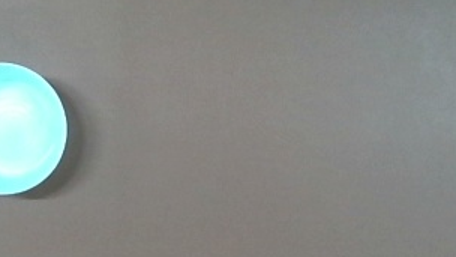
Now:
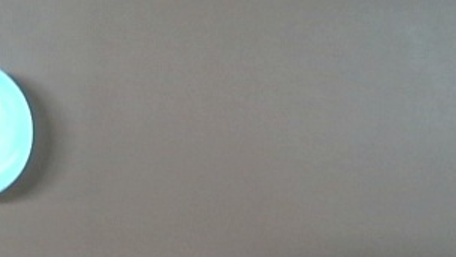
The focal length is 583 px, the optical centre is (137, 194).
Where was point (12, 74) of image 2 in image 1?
[47, 77]
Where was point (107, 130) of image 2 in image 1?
[135, 129]
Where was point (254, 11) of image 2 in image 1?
[273, 17]
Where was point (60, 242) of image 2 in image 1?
[91, 236]
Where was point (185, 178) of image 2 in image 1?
[208, 174]
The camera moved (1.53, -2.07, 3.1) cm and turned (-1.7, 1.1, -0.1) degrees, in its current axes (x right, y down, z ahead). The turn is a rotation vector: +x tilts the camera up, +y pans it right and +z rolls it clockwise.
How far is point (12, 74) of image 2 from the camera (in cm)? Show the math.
Same point in image 1: (47, 77)
Lens distortion: small
With the camera's turn undone = (47, 77) rotated by (1.7, -1.1, 0.1) degrees = (35, 58)
Parallax in x = 35 - 12 = 23 px
Pixels from centre = 35 - 137 = -102 px
Depth = (focal length * move right - pixels from centre * move ahead) / parallax = (583 * 1.53 - (-102) * 3.1) / 23 = (891.99 - (-316.2)) / 23 = 1208.19 / 23 = 52.5 cm
